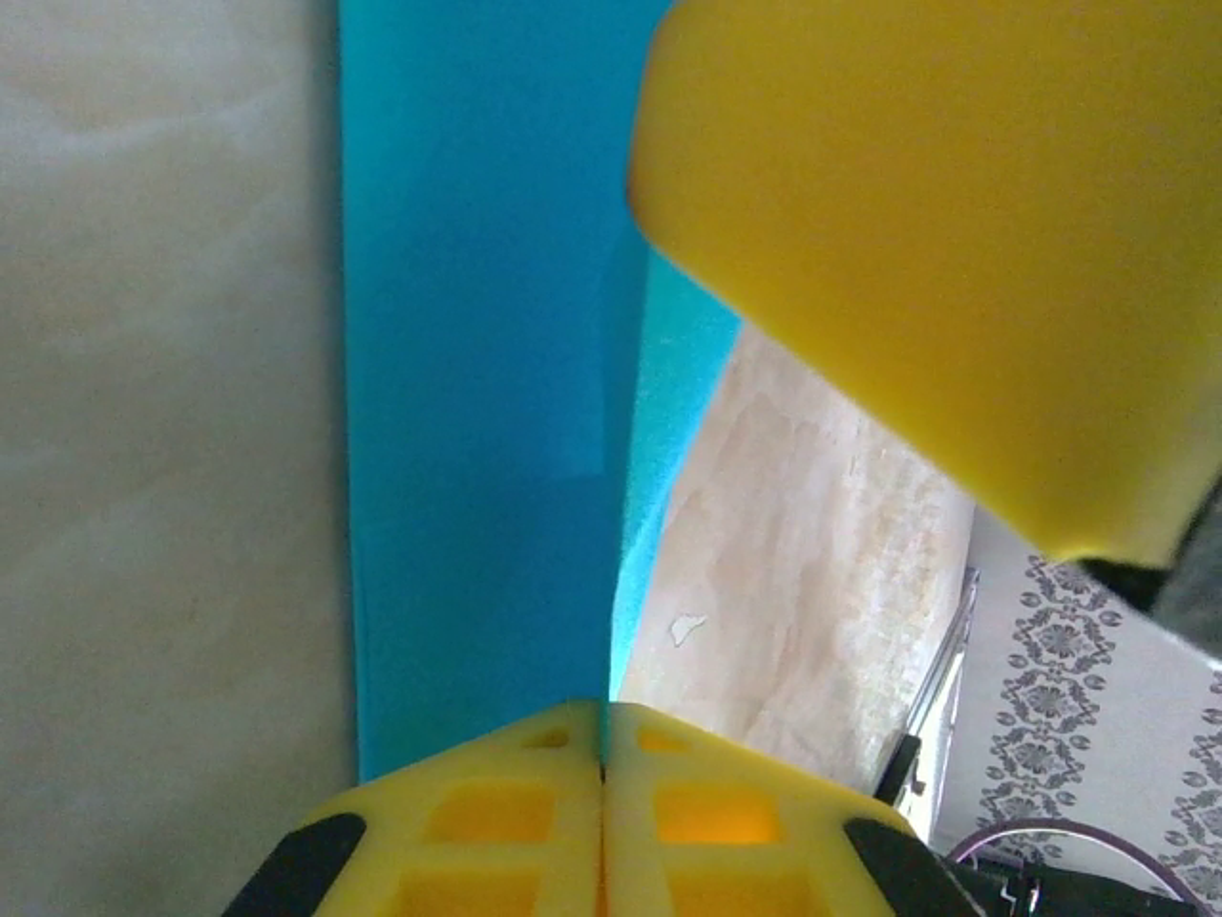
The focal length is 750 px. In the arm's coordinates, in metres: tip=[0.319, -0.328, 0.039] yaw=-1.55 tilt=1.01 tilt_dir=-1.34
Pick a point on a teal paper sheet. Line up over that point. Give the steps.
Teal paper sheet: pixel (537, 362)
Spot straight below the gripper: (537, 712)
Offset right in the picture ≈ -0.001 m
Offset up in the picture ≈ 0.047 m
Picture right, in the arm's axes = (cos(yaw), sin(yaw)) = (cos(-1.55), sin(-1.55)) = (0.021, -1.000)
Picture up, in the arm's axes = (-sin(yaw), cos(yaw)) = (1.000, 0.021)
Move = offset right × picture right + offset up × picture up = -0.001 × (0.021, -1.000) + 0.047 × (1.000, 0.021) = (0.047, 0.002) m
Goal = tip + move = (0.319, -0.328) + (0.047, 0.002) = (0.366, -0.326) m
Distance to move = √(0.047² + 0.002²) = 0.047 m
Already lined up (within 0.02 m)? 0.047 ≥ 0.02, so no
